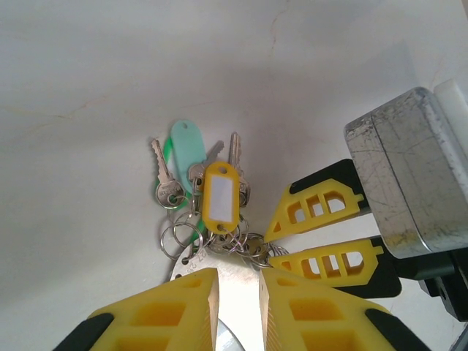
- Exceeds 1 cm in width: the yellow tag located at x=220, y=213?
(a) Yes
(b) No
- (a)
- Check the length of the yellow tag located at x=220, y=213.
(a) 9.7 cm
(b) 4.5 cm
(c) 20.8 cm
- (b)
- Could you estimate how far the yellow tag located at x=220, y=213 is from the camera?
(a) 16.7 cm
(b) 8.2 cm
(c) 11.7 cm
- (a)
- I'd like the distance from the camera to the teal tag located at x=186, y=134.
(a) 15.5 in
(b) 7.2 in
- (b)
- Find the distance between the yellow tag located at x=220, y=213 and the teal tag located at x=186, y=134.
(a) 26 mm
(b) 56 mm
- (b)
